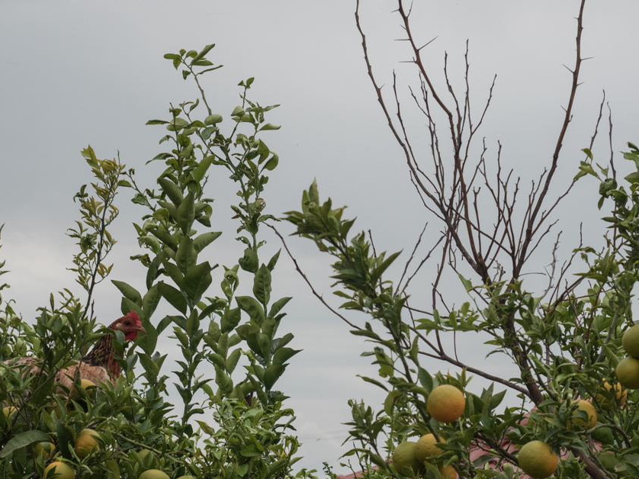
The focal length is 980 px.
Q: Let me know the length of the green leaf at [24, 442]. Round it.
A: 0.1 metres
